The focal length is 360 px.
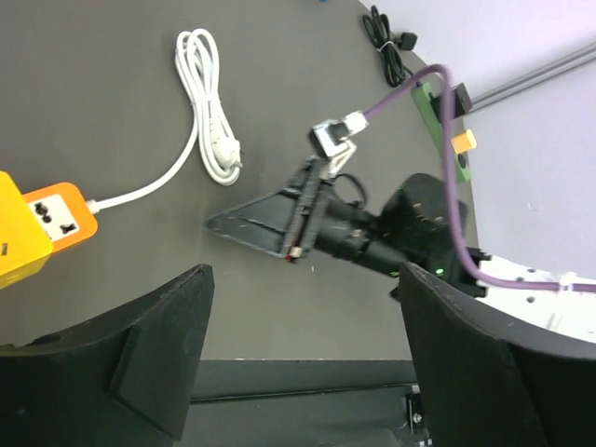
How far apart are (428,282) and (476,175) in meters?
0.99

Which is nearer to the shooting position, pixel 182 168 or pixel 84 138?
pixel 84 138

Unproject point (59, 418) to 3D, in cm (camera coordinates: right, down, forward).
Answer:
(-4.1, 3.3, 6.0)

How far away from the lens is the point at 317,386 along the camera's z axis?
469mm

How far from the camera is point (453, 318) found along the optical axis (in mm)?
91

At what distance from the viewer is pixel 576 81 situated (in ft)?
2.81

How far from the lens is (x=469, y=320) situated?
0.09 m

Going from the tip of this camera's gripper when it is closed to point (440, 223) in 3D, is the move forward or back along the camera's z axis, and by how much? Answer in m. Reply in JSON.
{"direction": "forward", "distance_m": 0.161}

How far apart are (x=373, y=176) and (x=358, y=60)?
0.23 metres

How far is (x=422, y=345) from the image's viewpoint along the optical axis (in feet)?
0.38

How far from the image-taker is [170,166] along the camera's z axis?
1.283ft

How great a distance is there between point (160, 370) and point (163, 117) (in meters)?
0.36

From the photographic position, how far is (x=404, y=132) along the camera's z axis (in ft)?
2.48

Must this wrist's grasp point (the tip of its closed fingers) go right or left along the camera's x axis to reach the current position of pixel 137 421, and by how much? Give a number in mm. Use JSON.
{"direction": "left", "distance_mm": 39}

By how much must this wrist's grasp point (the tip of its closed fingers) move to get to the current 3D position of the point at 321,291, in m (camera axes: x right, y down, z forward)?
(0.025, 0.073, 0.354)

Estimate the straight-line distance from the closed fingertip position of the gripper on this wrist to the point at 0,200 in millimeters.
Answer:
200

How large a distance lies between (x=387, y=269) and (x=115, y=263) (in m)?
0.26

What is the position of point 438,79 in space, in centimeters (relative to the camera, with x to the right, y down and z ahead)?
(35.6, -38.0, 95.0)

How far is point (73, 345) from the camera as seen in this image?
0.07 metres

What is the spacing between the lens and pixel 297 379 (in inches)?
17.73

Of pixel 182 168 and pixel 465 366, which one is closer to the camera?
pixel 465 366

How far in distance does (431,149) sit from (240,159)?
0.53 m

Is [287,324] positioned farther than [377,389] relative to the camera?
No

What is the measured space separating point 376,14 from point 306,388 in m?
0.71

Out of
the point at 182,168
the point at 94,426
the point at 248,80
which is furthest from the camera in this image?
the point at 248,80

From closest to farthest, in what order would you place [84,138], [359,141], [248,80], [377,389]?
[84,138] < [248,80] < [377,389] < [359,141]

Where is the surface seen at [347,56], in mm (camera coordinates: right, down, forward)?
(83, -311, 671)
